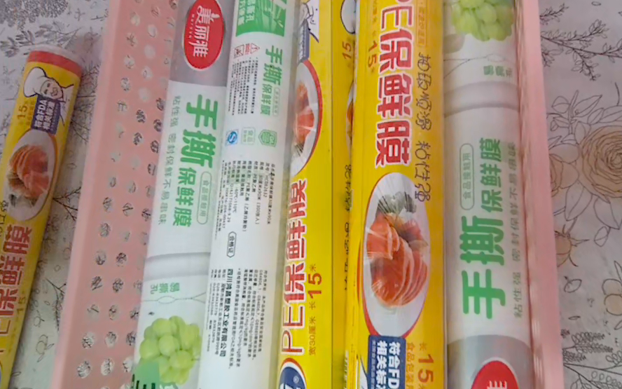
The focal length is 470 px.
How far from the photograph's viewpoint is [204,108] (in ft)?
1.045

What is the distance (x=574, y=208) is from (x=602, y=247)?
0.077 feet

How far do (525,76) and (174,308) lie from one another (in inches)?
8.88

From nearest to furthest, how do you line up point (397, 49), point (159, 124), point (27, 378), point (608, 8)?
point (397, 49) < point (608, 8) < point (159, 124) < point (27, 378)

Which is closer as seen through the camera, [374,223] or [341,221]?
[374,223]

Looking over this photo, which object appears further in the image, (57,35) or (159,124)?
(57,35)

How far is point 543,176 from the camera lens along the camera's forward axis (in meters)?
0.182

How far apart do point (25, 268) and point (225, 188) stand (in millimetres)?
205

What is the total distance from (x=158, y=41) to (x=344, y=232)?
0.187 metres

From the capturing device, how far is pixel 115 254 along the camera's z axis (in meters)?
0.301

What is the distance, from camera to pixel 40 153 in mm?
403

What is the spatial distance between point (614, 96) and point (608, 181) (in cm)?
4.6

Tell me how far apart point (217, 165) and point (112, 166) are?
0.062 meters

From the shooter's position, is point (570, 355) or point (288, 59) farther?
point (288, 59)

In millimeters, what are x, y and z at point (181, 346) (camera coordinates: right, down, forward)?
(-74, 83, 286)

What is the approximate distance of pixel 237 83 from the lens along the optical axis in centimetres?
30.4

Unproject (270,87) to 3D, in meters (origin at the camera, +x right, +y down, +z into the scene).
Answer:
(-0.024, -0.062, 0.299)

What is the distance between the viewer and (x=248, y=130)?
0.292 meters

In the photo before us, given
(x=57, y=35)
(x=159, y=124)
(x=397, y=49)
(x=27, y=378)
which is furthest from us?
(x=57, y=35)

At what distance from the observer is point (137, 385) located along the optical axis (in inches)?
11.14

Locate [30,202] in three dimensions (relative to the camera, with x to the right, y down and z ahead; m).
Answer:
(-0.218, 0.006, 0.393)

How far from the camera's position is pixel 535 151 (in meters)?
0.186

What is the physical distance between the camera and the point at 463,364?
0.209 m
